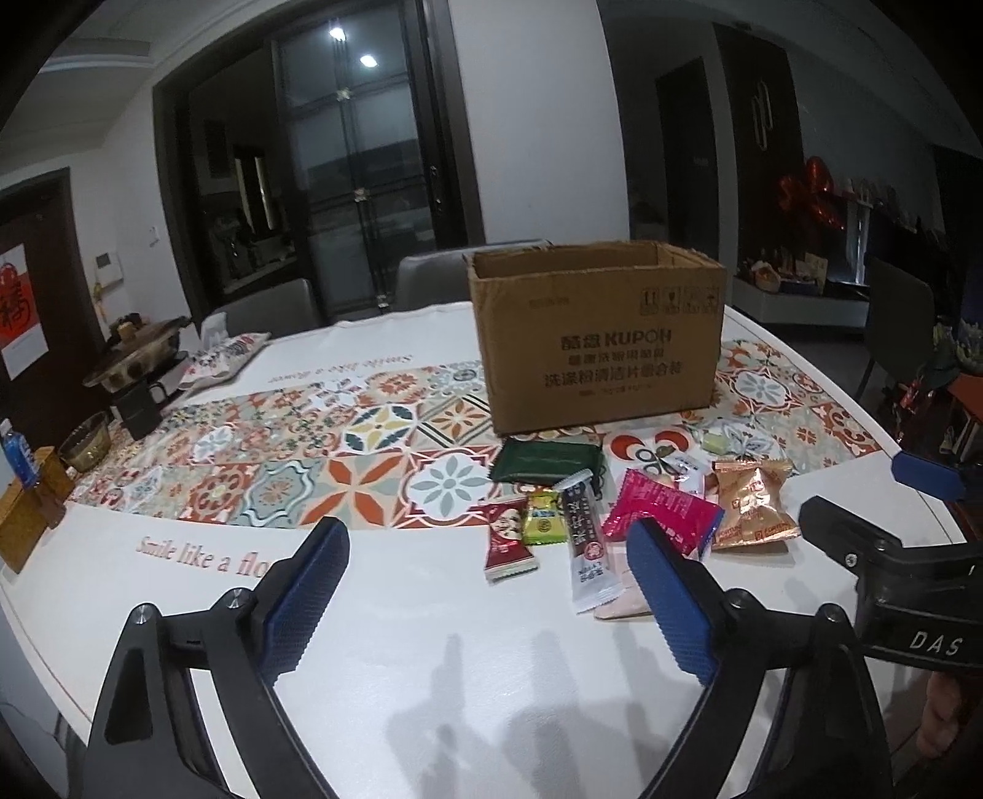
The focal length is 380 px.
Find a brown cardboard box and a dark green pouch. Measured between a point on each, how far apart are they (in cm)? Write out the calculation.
Brown cardboard box: at (588, 334), depth ~ 30.2 cm
Dark green pouch: at (523, 461), depth ~ 31.4 cm
Gap across the image ~ 12.0 cm
Depth gap = 31.4 - 30.2 = 1.2 cm
Distance = sqrt(gap across the image**2 + depth gap**2) = sqrt(12.0**2 + 1.2**2) = 12.1 cm
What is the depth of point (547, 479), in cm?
29.7
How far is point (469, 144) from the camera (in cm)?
116.0
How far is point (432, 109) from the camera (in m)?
1.13
